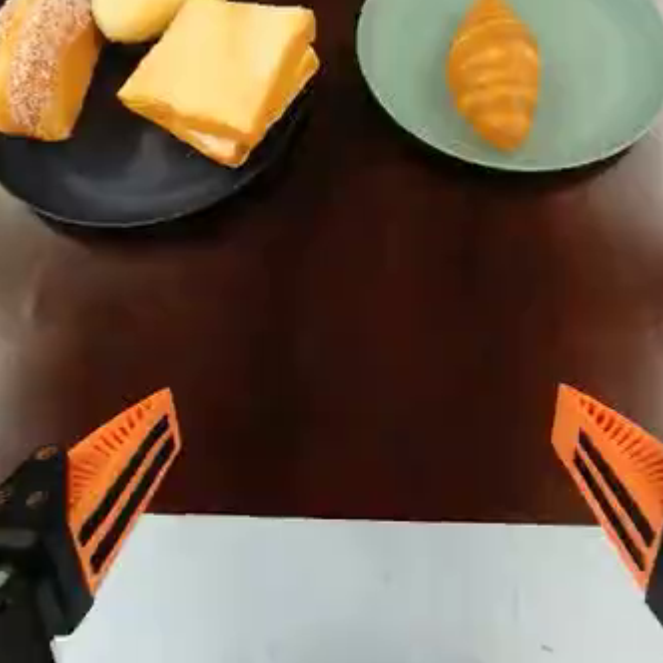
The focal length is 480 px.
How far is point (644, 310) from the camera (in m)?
0.32
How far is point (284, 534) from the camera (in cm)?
91.7
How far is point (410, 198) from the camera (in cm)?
35.2
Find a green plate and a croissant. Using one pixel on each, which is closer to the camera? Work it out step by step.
Green plate: pixel (618, 46), depth ≈ 39.3 cm
Croissant: pixel (496, 72), depth ≈ 34.3 cm
Compare the depths: 34.3 < 39.3
Closer to the camera: croissant
